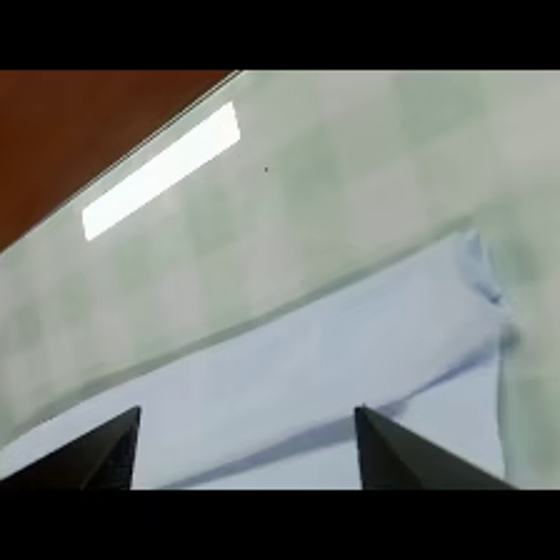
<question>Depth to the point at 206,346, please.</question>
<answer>In this image, the depth of the point at 206,346 is roughly 374 millimetres.</answer>
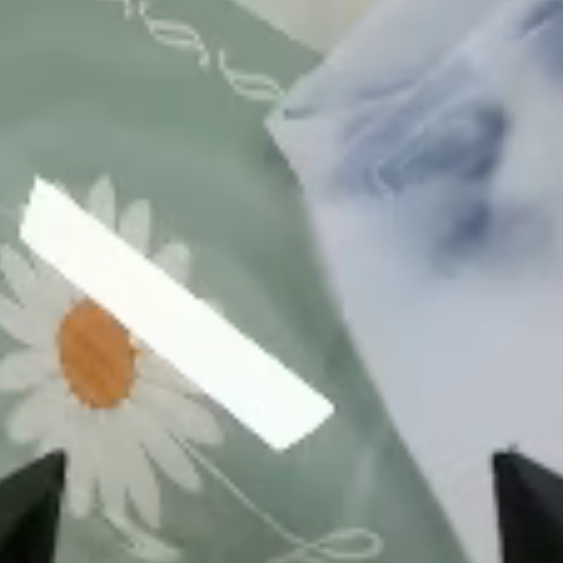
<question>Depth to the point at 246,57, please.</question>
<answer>In this image, the depth of the point at 246,57 is roughly 329 millimetres.</answer>
